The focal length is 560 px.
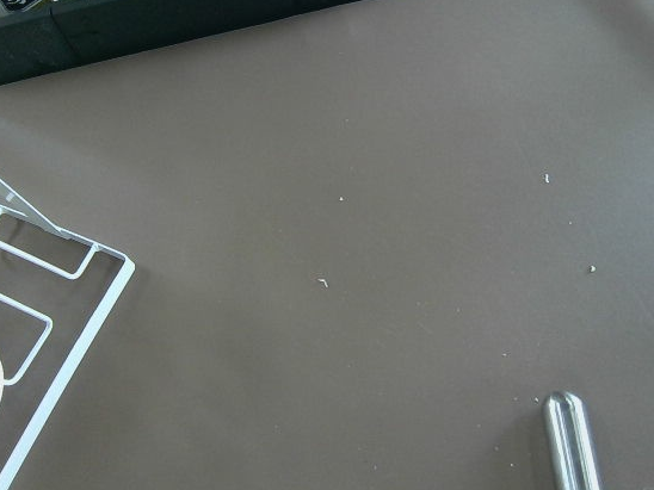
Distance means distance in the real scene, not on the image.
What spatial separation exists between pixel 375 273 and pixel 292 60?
0.630 feet

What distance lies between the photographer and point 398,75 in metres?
0.433

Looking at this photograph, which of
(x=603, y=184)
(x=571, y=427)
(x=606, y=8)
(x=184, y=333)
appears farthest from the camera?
(x=606, y=8)

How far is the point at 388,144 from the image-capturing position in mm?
409

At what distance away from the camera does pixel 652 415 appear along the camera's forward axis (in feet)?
1.080

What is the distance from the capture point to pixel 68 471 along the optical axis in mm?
328

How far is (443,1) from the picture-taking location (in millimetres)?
461

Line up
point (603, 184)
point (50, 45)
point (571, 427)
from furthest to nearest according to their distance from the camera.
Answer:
point (50, 45) > point (603, 184) > point (571, 427)

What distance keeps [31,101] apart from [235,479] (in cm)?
32.6

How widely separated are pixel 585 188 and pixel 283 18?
27.4 cm

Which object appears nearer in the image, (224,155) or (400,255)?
(400,255)

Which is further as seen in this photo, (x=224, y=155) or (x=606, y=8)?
(x=606, y=8)

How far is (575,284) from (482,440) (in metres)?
0.119

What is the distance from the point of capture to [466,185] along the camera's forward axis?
39.3 cm

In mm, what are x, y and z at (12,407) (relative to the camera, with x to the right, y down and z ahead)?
(-193, 100, 342)

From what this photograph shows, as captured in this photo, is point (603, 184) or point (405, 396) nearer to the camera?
point (405, 396)

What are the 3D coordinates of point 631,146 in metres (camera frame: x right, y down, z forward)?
(0.222, -0.072, 0.401)

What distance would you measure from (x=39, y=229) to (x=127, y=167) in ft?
0.241

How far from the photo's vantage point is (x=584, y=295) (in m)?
0.359

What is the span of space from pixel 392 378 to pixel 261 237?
0.128 metres

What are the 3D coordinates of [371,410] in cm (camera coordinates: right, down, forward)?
(2.7, 10.0, 33.6)

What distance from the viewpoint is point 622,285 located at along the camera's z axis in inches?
14.20

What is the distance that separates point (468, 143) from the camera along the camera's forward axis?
0.407 meters
